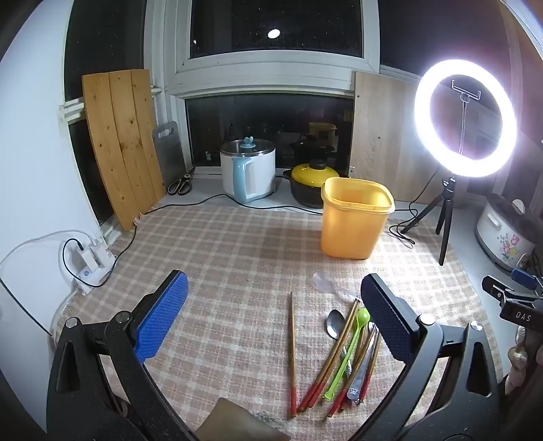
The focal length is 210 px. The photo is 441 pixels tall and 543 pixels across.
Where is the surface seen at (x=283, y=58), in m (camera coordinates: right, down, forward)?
(0.034, -0.472, 0.505)

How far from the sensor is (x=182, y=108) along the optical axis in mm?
657

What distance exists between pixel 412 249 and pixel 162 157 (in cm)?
79.8

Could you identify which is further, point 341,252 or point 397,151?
point 397,151

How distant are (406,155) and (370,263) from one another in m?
0.406

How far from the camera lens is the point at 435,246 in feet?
1.413

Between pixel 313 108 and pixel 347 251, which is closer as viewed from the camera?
pixel 347 251

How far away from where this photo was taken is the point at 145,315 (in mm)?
67

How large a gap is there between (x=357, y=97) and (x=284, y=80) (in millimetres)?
225

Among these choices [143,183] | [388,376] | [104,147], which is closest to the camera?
[388,376]

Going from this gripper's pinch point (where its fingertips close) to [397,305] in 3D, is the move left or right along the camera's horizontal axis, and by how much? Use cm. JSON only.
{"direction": "right", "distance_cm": 5.3}

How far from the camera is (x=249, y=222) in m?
0.526

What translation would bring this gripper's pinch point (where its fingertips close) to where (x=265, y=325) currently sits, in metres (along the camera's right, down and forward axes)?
(-0.011, 0.142, 0.169)

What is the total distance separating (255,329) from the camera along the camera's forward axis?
293mm

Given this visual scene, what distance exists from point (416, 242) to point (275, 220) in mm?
385

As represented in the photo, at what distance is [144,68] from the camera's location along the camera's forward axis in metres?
0.488

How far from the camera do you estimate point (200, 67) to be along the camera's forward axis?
53.8 centimetres

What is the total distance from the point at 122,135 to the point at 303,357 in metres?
0.639

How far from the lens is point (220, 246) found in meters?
0.453

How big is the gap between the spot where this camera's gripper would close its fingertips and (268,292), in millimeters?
247

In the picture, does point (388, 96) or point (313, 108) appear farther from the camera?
point (313, 108)

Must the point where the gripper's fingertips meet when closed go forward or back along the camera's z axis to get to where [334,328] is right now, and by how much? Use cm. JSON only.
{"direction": "forward", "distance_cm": 15.7}

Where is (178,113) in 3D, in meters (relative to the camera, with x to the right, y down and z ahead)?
(-0.347, -0.375, 0.653)

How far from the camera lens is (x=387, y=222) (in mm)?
528

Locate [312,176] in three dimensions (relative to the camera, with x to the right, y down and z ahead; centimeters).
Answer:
(10.8, -10.2, 55.3)

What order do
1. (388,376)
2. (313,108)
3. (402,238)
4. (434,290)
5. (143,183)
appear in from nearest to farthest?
(388,376) → (434,290) → (402,238) → (143,183) → (313,108)

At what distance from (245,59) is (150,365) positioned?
2.560ft
